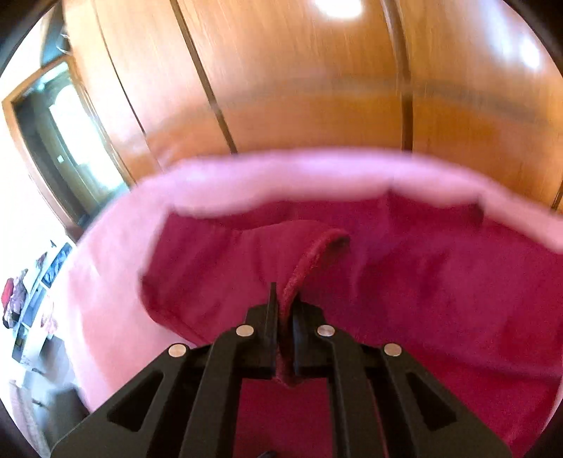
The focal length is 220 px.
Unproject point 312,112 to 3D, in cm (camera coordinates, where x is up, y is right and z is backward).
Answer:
(21.9, 5.7, -34.7)

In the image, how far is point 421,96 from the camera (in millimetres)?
230

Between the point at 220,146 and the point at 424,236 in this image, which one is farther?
the point at 220,146

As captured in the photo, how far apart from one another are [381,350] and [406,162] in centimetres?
31.3

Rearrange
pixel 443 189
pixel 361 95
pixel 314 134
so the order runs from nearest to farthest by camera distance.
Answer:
pixel 443 189 → pixel 361 95 → pixel 314 134

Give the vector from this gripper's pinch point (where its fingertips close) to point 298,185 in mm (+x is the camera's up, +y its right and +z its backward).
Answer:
(105, 25, -179)

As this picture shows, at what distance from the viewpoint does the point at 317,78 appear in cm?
29.3

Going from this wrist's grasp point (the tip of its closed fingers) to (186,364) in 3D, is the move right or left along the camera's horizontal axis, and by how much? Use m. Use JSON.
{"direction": "left", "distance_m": 0.033}

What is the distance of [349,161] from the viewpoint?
1.044ft

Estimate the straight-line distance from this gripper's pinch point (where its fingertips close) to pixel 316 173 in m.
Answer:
0.233

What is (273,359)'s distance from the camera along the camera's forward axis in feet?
0.218

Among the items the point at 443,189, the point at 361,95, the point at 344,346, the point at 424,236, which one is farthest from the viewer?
the point at 361,95

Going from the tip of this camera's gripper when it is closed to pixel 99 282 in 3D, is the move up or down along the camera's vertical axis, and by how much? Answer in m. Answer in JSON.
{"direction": "down", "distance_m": 0.054}

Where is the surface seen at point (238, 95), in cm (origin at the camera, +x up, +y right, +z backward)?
(28.4, -8.9, -37.6)

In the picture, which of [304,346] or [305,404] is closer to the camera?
[304,346]

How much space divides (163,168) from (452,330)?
857mm

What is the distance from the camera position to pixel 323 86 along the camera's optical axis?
0.987 ft

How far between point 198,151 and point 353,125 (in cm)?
41.9

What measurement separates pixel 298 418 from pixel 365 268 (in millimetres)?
133

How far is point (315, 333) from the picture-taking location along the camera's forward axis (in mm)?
77

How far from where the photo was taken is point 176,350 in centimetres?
6.3

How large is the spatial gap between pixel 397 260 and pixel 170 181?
494 mm

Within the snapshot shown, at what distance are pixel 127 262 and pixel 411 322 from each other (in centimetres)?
39.2

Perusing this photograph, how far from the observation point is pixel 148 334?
198 mm

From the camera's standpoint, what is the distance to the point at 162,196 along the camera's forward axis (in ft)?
1.358

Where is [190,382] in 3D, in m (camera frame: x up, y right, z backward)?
(-0.051, -0.031, -0.057)

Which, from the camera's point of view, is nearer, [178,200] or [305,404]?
[305,404]
